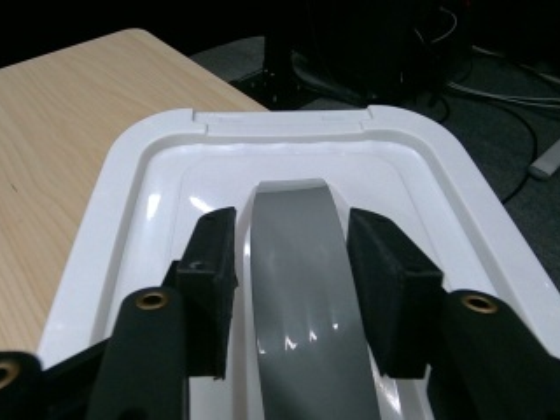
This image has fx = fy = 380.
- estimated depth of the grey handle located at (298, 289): 3.4 inches.
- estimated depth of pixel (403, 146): 7.8 inches.
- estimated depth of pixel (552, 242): 47.9 inches.
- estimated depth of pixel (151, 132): 7.1 inches.
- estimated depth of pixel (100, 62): 18.9 inches.
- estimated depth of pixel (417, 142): 7.7 inches.
